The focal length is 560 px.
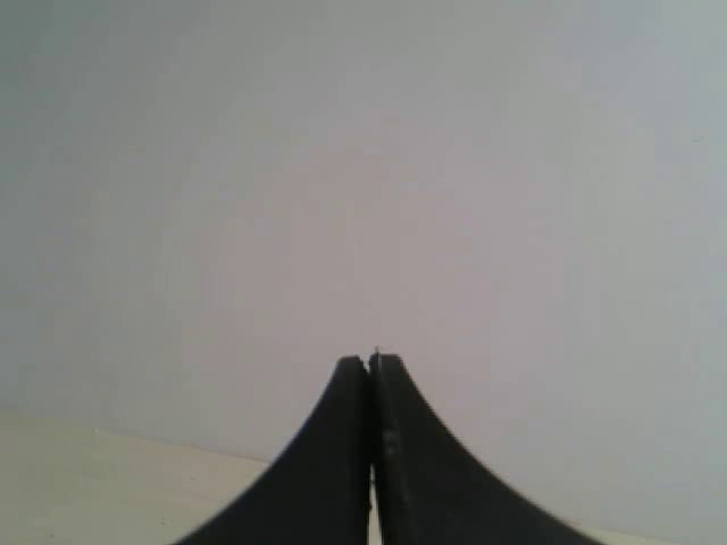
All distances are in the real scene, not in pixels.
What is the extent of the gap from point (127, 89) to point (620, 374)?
674 millimetres

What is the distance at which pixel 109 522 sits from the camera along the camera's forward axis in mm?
497

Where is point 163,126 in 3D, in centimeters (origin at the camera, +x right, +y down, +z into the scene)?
(-21.1, -12.9, 59.9)

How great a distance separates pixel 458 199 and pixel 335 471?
0.59 m

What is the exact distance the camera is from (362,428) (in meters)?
0.09

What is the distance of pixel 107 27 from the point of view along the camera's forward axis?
0.57 metres

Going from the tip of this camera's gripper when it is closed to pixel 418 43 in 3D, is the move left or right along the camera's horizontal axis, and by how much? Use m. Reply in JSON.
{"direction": "right", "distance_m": 0.060}

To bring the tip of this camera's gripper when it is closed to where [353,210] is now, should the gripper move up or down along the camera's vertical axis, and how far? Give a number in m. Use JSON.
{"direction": "up", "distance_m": 0.074}

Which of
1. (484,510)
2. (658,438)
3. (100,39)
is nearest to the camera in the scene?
(484,510)

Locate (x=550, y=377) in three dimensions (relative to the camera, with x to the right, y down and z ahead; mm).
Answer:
(239, 165, 712)

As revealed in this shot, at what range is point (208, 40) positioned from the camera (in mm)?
581

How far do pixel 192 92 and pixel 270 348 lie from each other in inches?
11.76

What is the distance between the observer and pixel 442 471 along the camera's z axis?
0.07 m

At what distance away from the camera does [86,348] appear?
641 mm

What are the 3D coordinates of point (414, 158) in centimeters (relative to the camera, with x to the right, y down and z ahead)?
(6.0, -10.1, 63.2)

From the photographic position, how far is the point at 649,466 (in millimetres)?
743

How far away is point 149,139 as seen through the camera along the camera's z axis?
0.60 meters

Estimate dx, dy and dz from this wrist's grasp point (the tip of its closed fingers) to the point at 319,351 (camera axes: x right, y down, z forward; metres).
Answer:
(-0.051, 0.093, 0.548)

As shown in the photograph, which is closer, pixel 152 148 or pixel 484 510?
pixel 484 510

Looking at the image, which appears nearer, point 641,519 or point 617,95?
point 617,95

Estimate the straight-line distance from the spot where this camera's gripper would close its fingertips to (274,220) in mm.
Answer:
523

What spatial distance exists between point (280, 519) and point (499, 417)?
702 mm

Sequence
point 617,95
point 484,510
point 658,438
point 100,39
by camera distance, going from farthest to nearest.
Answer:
point 658,438 > point 617,95 > point 100,39 > point 484,510

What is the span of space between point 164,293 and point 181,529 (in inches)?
9.64

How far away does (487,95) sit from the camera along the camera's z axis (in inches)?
24.76

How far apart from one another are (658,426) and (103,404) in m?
0.69

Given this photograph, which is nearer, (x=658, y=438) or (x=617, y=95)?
(x=617, y=95)
